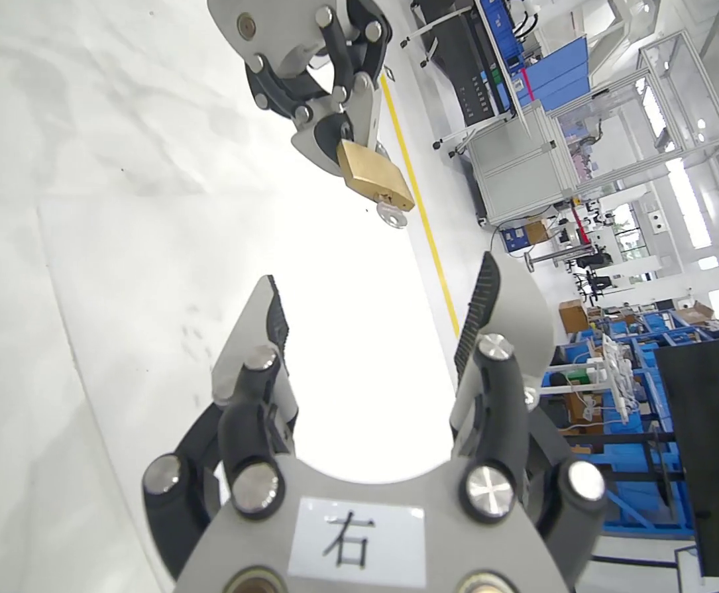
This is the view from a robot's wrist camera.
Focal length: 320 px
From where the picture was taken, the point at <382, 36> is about 0.14 m away.
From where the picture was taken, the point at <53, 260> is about 0.19 m away.
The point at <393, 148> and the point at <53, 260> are 2.23 m apart.
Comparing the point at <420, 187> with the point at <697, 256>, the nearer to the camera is the point at <420, 187>.
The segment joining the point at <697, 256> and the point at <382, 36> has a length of 7.09 m.
